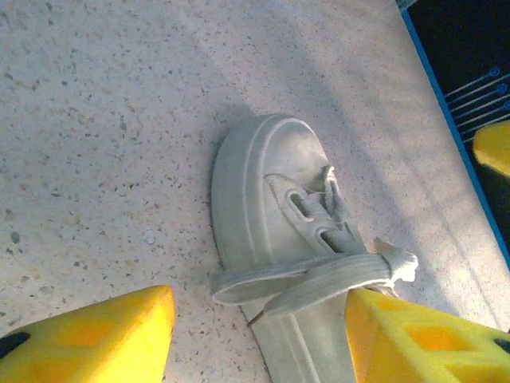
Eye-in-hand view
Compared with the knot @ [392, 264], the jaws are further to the left in the image.
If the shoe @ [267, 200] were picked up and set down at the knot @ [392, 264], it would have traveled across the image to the right.
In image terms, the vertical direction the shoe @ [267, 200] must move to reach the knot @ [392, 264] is down.
